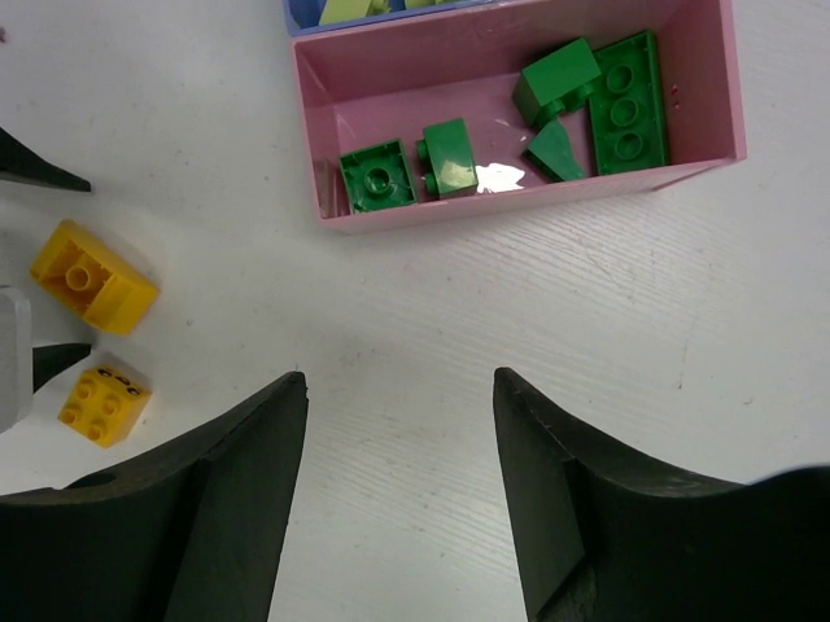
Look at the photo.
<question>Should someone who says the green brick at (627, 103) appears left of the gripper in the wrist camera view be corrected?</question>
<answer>yes</answer>
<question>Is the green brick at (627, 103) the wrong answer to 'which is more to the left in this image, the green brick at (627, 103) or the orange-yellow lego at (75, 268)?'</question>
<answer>yes</answer>
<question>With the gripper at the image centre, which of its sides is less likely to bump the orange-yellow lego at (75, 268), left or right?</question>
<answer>right</answer>
